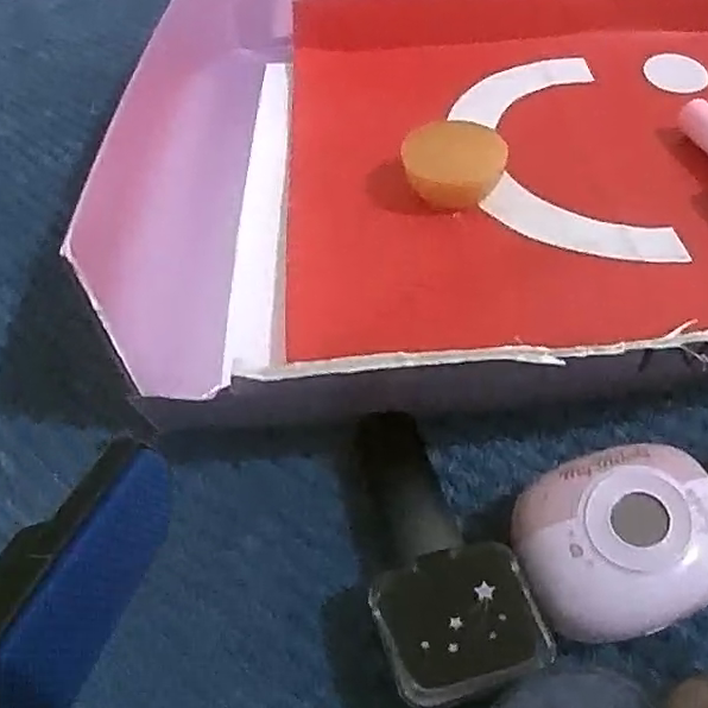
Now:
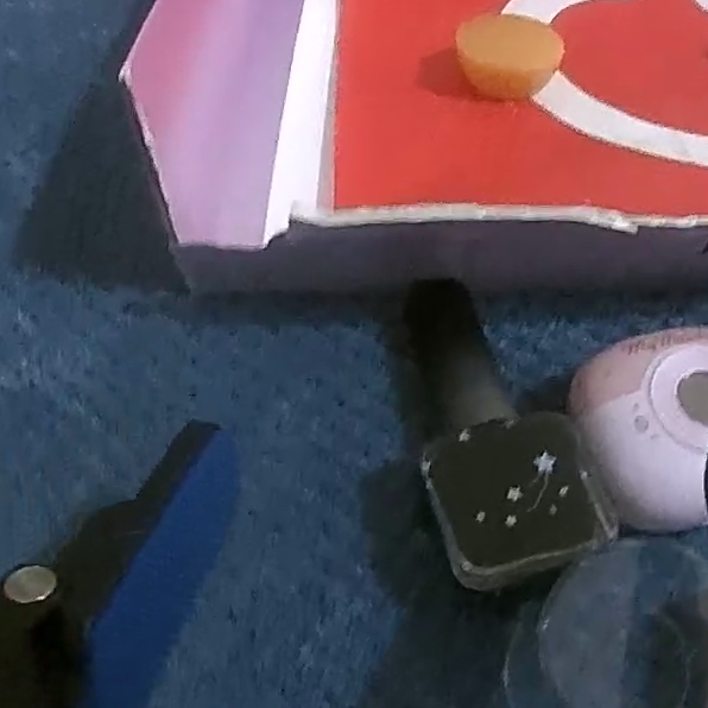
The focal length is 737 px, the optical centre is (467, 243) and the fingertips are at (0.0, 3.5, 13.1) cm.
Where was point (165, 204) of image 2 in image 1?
[121, 361]
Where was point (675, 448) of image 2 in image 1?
[609, 570]
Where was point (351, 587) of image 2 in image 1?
[315, 706]
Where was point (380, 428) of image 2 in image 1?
[337, 557]
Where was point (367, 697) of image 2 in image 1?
out of view
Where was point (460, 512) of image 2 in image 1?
[407, 641]
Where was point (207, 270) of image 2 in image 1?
[167, 414]
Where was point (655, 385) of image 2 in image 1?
[589, 511]
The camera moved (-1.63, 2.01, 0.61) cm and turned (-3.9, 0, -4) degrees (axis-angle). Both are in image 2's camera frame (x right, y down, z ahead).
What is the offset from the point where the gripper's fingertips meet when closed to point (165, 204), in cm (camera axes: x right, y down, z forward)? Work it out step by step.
In image 1: (121, 361)
Lens distortion: too large to triangulate
Depth ≈ 15.6 cm
Right of the camera ≈ -6.8 cm
Down from the camera ≈ -0.9 cm
From the fingertips = (right, down, depth) - fingertips = (-6.8, -0.9, 15.6) - (0.0, 3.5, 13.1) = (-6.8, -4.4, 2.5) cm
Between the fingers? no
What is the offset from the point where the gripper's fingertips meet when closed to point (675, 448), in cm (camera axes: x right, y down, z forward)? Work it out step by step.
In image 1: (609, 570)
Lens distortion: large, but it mostly cancels out here
With the camera's turn undone = (609, 570) rotated by (3.9, 0, 4) degrees = (584, 520)
Parallax in x = 584 - 675 = -91 px
Pixels from centre = 584 - 467 = 117 px
Depth = (focal length · move right - pixels from centre · move ahead) / parallax = (737 · (-1.63) - 117 · 0.61) / (-91) = (-1201.31 - 71.37) / (-91) = -1272.68 / (-91) = 14.0 cm
Right of the camera ≈ 4.2 cm
Down from the camera ≈ 4.1 cm
From the fingertips = (right, down, depth) - fingertips = (4.2, 4.1, 14.0) - (0.0, 3.5, 13.1) = (4.2, 0.6, 0.9) cm
Between the fingers? maybe
